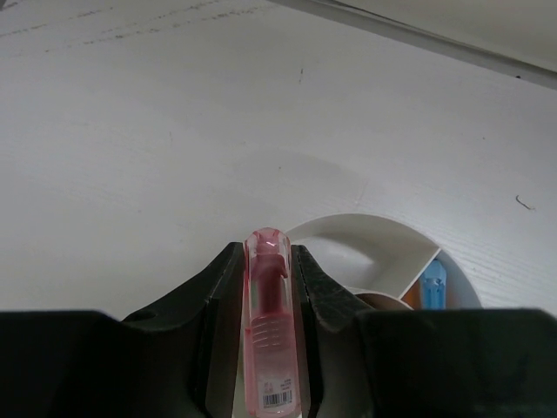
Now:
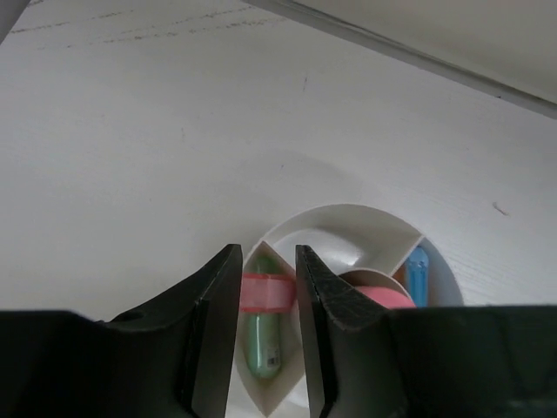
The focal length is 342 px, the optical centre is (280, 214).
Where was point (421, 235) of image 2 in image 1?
[438, 248]
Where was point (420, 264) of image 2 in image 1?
[437, 281]
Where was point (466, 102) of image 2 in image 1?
[481, 85]
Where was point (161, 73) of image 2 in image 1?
[146, 74]
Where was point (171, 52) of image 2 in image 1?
[156, 50]
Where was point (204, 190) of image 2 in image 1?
[197, 199]
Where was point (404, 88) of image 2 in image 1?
[411, 74]
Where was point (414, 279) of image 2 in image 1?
[430, 297]
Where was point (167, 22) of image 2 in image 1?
[149, 17]
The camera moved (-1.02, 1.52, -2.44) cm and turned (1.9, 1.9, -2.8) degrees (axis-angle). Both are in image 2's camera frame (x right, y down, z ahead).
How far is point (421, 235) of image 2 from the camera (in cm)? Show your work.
Match in image 1: (438, 248)
Lens distortion: small
Corrected for the turn = (438, 248) rotated by (-1.9, -1.9, 2.8) degrees = (423, 266)
Parallax in y = 266 - 235 = 31 px
Pixels from centre = 266 - 214 = 52 px
Depth = (focal length * move down - pixels from centre * move ahead) / parallax = (342 * 1.52 - 52 * (-2.44)) / 31 = (519.84 - (-126.88)) / 31 = 646.72 / 31 = 20.9 cm
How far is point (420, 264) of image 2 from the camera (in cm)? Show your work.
Match in image 1: (437, 281)
Lens distortion: small
Corrected for the turn = (437, 281) rotated by (-1.9, -1.9, 2.8) degrees = (421, 299)
Parallax in y = 299 - 264 = 35 px
Pixels from centre = 299 - 214 = 85 px
Depth = (focal length * move down - pixels from centre * move ahead) / parallax = (342 * 1.52 - 85 * (-2.44)) / 35 = (519.84 - (-207.4)) / 35 = 727.24 / 35 = 20.8 cm
